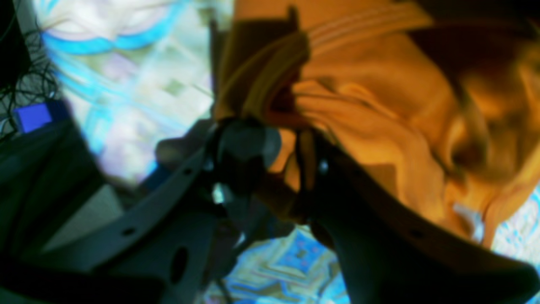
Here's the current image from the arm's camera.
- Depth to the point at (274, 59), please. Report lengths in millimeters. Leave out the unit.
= 100
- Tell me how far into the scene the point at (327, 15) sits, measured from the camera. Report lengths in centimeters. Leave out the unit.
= 10.1
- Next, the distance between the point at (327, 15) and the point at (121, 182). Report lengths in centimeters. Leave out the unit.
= 12.8
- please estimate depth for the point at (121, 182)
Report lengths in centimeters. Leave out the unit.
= 11.9
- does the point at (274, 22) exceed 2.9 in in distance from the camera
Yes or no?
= yes
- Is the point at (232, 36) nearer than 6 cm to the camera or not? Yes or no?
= no
